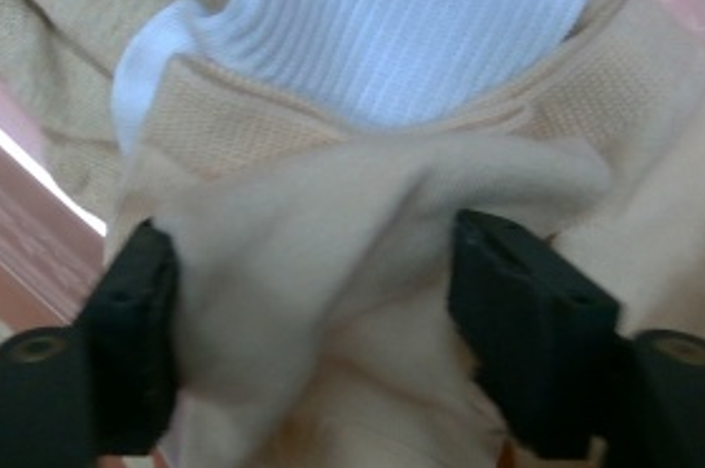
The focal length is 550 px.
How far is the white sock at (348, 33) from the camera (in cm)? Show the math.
Physical size ≈ 8.7 cm
Edge pixels: (137, 33), (567, 33)
Size in pixels = 567 - 137 = 430 px
Distance = focal length × physical size / size in pixels = 550 × 8.7 / 430 = 11.1 cm
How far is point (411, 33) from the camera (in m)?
0.11
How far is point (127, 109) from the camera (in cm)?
11.4
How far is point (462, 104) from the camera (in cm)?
11.2
